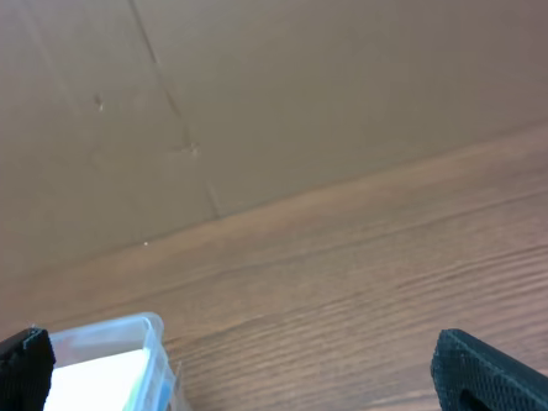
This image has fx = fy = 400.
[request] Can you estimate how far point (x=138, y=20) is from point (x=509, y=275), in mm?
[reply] 512
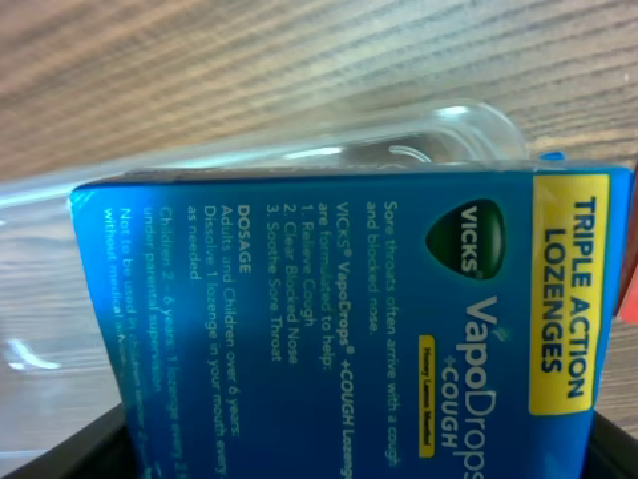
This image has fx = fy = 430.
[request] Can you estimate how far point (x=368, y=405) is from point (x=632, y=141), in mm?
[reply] 206
